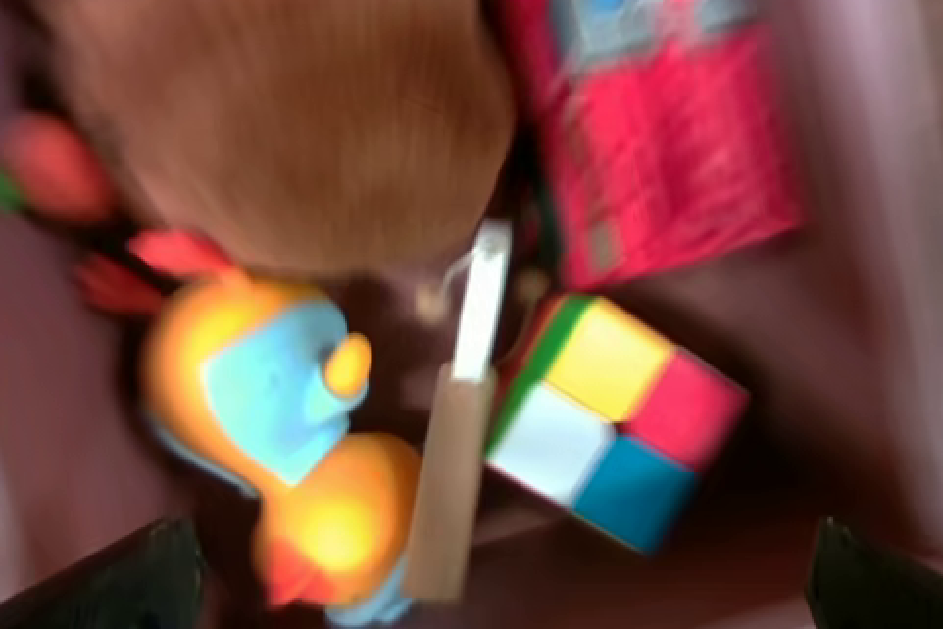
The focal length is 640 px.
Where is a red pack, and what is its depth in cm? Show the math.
Location: (663, 116)
Opposite edges: (537, 133), (770, 78)
Span in the image = √((770 − 537)² + (133 − 78)²) = 239 px
Real span ≈ 5.3 cm
Depth = focal length × real span / span in the image = 640 × 5.3 / 239 = 14.2 cm
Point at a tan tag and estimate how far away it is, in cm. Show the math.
Location: (453, 461)
Opposite edges: (428, 602), (495, 222)
Span in the image = √((495 − 428)² + (602 − 222)²) = 386 px
Real span ≈ 9.5 cm
Depth = focal length × real span / span in the image = 640 × 9.5 / 386 = 15.8 cm
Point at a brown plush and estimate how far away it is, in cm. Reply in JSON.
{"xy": [269, 108], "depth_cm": 11.7}
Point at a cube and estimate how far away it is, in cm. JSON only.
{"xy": [614, 420], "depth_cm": 16.0}
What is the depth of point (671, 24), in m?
0.14
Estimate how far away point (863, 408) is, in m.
0.15
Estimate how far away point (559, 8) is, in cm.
13.6
